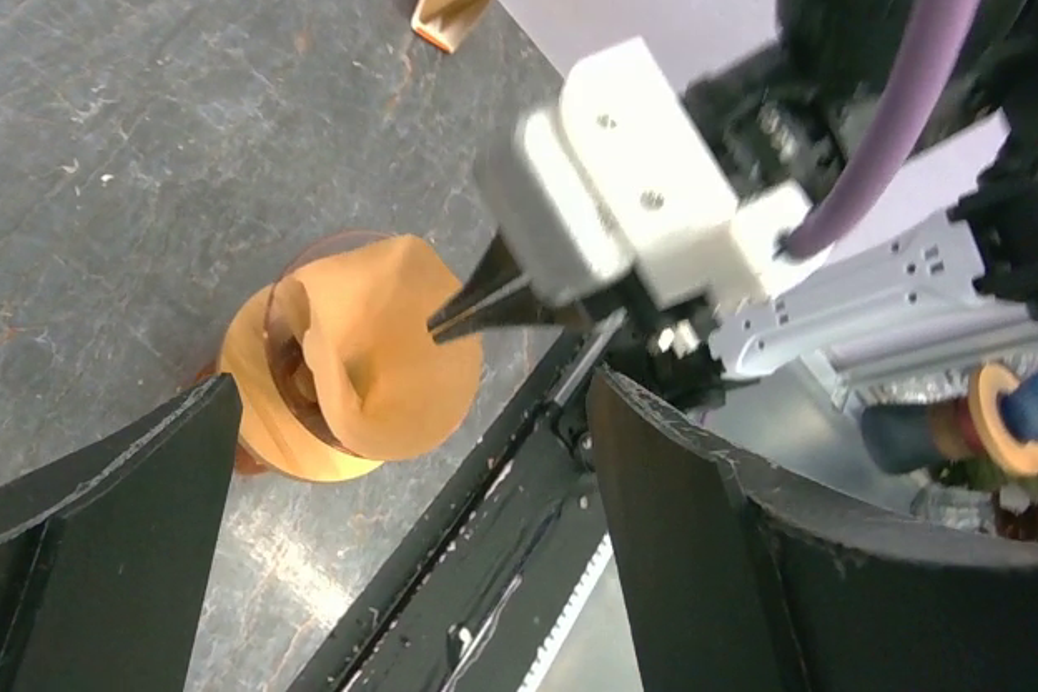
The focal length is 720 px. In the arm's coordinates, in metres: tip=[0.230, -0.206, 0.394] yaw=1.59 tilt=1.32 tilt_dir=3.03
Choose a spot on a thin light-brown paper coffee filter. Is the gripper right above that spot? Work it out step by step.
Thin light-brown paper coffee filter: at (358, 301)
Spot straight below the gripper: (141, 536)
Offset right in the picture: about 0.061 m
Offset up in the picture: about 0.100 m
Picture right, in the arm's axes = (cos(yaw), sin(yaw)) = (cos(1.59), sin(1.59)) = (-0.019, 1.000)
Picture up, in the arm's axes = (-sin(yaw), cos(yaw)) = (-1.000, -0.019)
Move = offset right * picture right + offset up * picture up = 0.061 * (-0.019, 1.000) + 0.100 * (-1.000, -0.019) = (-0.101, 0.059) m
New position = tip + move = (0.230, -0.206) + (-0.101, 0.059) = (0.129, -0.147) m
Distance to move = sqrt((-0.101)^2 + 0.059^2) = 0.117 m
Lined up (within 0.02 m)? 0.117 >= 0.02, so no
